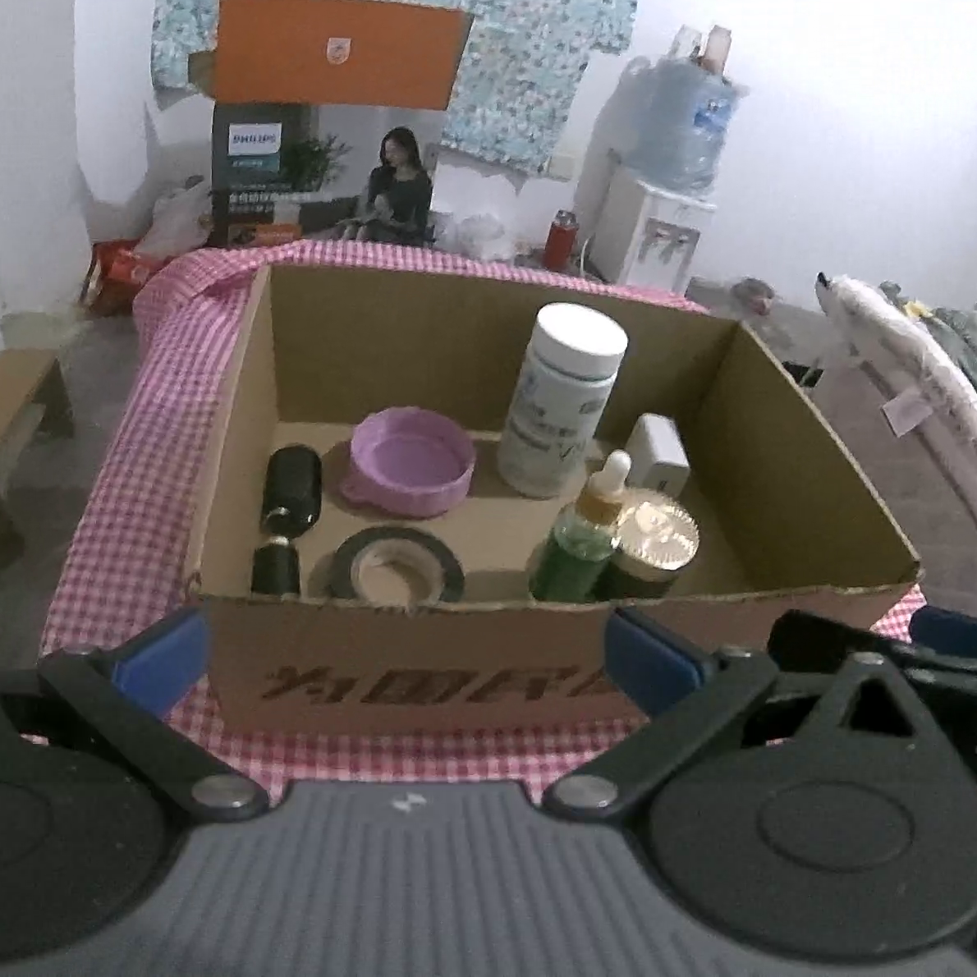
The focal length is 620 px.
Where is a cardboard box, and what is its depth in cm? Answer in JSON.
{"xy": [334, 345], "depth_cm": 38.7}
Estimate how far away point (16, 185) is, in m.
1.047
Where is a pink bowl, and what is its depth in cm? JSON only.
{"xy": [411, 460], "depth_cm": 38.6}
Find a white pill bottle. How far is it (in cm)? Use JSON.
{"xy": [575, 348], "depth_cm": 32.7}
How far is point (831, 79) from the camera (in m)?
1.370
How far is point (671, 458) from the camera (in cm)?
36.3
